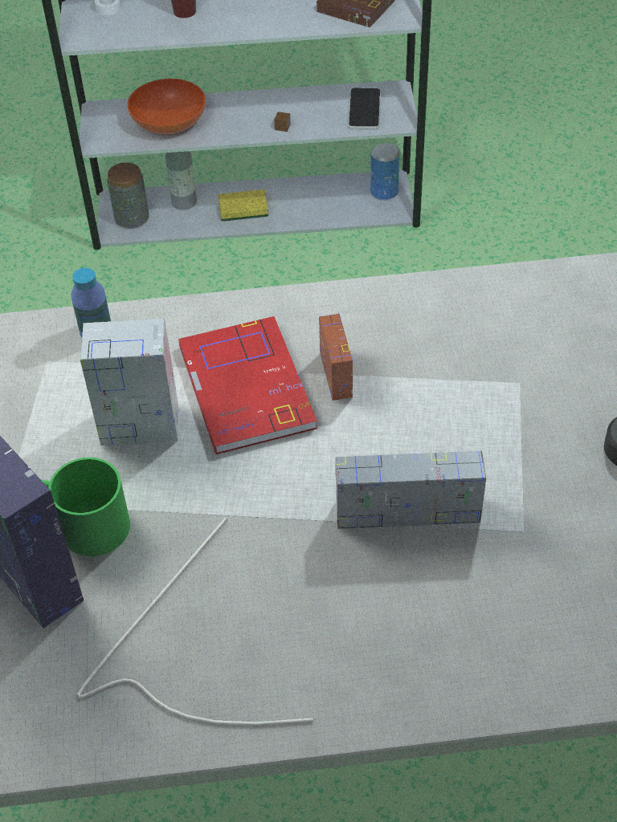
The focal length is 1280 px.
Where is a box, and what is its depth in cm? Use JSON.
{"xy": [130, 381], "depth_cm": 153.8}
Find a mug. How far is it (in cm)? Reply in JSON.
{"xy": [88, 494], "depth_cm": 155.9}
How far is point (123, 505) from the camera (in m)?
1.50
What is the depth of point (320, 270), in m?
2.87
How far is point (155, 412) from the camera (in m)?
1.58
